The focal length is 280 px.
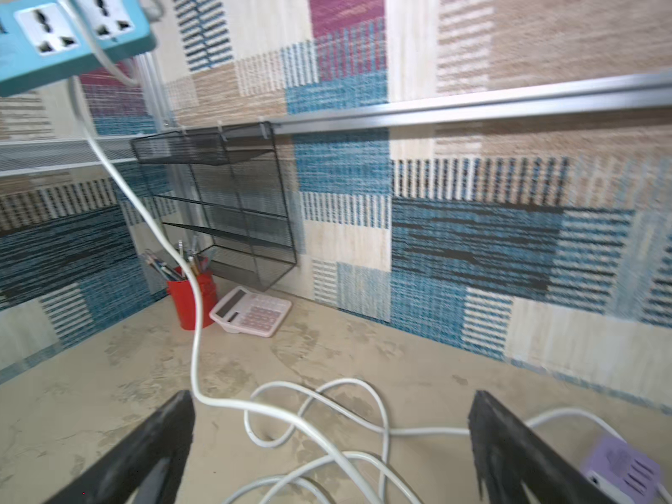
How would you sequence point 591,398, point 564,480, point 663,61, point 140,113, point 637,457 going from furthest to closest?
point 140,113
point 591,398
point 637,457
point 663,61
point 564,480

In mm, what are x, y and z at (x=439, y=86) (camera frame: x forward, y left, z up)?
(416, -152, 227)

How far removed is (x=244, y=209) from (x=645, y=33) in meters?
0.707

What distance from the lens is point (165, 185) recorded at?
805 mm

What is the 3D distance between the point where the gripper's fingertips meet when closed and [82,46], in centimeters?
36.0

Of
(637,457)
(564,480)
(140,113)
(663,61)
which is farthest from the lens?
(140,113)

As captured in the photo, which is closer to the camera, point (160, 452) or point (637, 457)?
point (160, 452)

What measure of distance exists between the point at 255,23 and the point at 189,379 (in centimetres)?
62.2

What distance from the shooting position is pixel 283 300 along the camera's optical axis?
0.680 m

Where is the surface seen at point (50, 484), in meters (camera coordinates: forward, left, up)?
(0.368, 0.372, -0.282)

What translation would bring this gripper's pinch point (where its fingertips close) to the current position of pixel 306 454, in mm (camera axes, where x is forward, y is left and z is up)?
(280, 39, -199)

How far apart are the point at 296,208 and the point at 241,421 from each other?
0.405 m

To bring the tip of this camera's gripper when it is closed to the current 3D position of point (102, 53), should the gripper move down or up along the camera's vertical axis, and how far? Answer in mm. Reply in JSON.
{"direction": "up", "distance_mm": 221}

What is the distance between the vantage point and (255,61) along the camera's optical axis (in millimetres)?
558

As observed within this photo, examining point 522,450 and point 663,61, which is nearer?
point 522,450

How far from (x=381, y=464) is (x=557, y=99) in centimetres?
45.8

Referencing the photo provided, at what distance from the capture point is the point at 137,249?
770mm

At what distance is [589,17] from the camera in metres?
0.311

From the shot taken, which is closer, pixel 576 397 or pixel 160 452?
pixel 160 452

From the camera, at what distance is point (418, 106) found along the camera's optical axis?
40.6 cm

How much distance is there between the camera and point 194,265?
0.600 m

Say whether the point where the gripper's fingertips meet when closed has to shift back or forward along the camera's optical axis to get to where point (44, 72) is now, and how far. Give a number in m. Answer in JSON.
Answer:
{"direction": "forward", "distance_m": 0.162}

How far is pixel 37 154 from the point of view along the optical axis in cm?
56.2

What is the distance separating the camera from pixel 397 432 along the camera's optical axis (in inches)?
15.28

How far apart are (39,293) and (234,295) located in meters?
0.417

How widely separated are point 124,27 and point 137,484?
34.7 cm

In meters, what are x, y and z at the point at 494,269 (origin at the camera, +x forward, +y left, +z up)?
(0.466, -0.259, -0.027)
